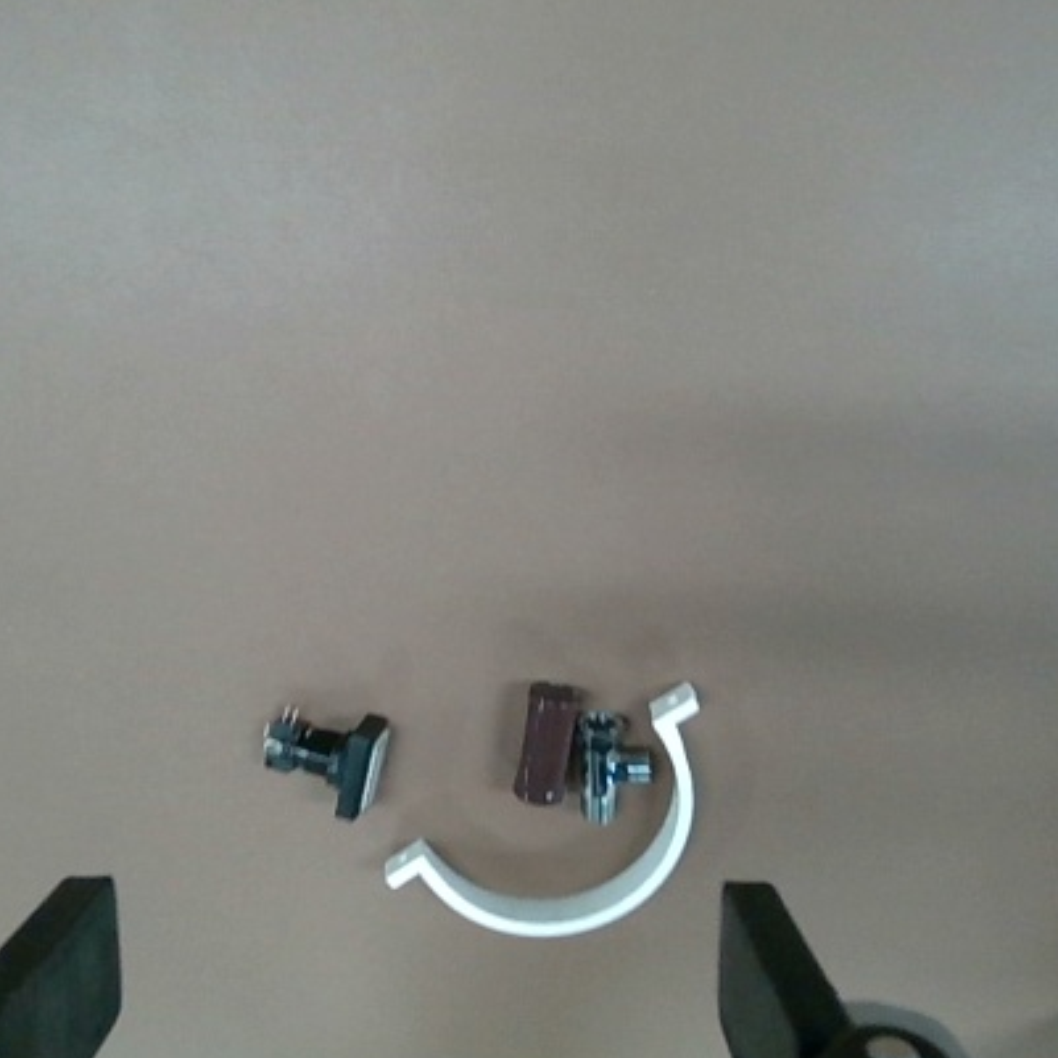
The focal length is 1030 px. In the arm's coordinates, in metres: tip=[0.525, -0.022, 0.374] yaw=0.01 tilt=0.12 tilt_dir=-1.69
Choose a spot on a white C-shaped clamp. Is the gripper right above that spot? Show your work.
White C-shaped clamp: pixel (523, 916)
Going straight down, the gripper lands at: (474, 520)
Offset right in the picture: about 0.024 m
Offset up in the picture: about -0.226 m
Picture right, in the arm's axes = (cos(yaw), sin(yaw)) = (cos(0.01), sin(0.01)) = (1.000, 0.010)
Picture up, in the arm's axes = (-sin(yaw), cos(yaw)) = (-0.010, 1.000)
Move = offset right * picture right + offset up * picture up = 0.024 * (1.000, 0.010) + (-0.226) * (-0.010, 1.000) = (0.026, -0.226) m
Target = tip + move = (0.525, -0.022) + (0.026, -0.226) = (0.551, -0.248) m
Length of the move = sqrt(0.026^2 + (-0.226)^2) = 0.227 m
Lined up (within 0.02 m)? 0.227 >= 0.02, so no
